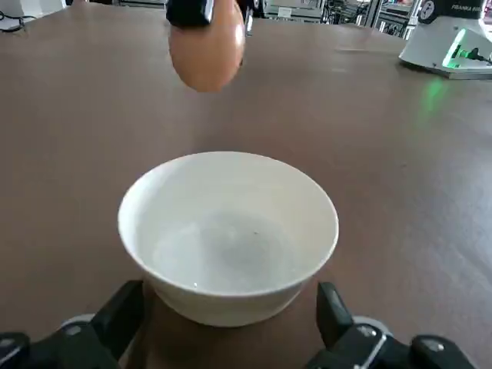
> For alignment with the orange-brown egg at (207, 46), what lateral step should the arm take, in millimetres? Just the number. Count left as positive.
17
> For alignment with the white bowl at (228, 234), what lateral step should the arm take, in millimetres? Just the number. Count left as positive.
5
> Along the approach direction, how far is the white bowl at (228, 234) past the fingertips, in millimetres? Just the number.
40
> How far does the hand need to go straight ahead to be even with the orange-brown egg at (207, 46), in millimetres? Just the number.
45
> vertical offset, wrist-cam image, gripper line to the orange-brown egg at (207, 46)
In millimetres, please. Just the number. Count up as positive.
134
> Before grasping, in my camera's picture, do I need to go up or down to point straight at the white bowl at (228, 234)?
up
